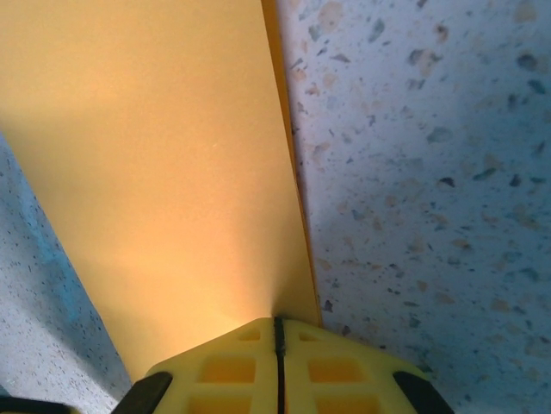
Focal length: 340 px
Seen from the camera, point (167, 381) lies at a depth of 6.1 centimeters.
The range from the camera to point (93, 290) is 13.9 centimeters.
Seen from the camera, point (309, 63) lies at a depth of 6.4 centimeters.
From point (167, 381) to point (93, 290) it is 9.7 centimeters.
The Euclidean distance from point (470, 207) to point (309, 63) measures 3.9 centimeters.
